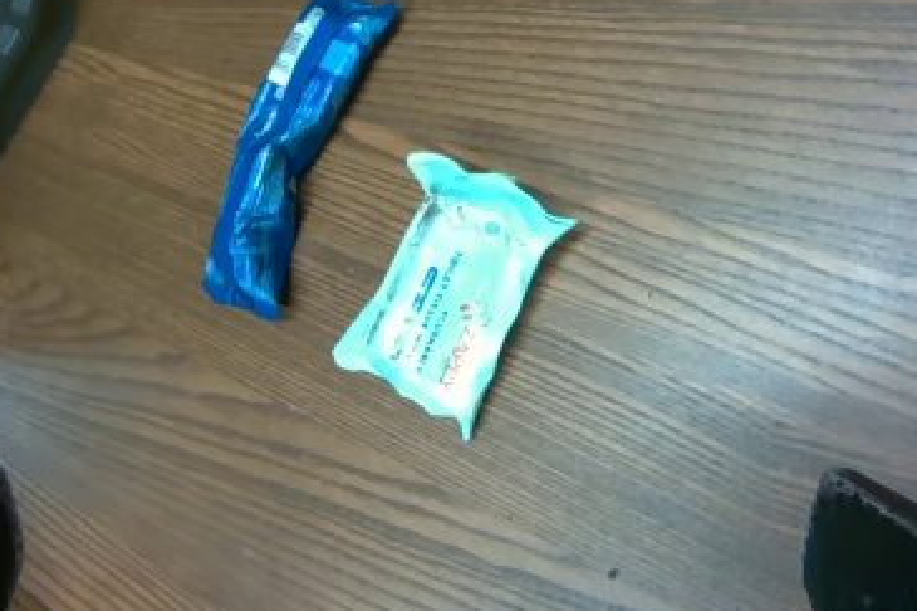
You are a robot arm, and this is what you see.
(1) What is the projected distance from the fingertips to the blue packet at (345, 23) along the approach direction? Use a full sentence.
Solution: In the gripper's forward direction, the gap from the tips to the blue packet at (345, 23) measures 37.5 cm.
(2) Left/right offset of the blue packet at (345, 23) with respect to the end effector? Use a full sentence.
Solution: The side-to-side move that centers the gripper on the blue packet at (345, 23) is 3.6 cm to the left.
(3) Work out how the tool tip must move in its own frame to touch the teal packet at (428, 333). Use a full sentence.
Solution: Measured from the fingertips in gripper coordinates, the teal packet at (428, 333) lies 0.8 cm to the right, 14.5 cm down and 26.2 cm forward.
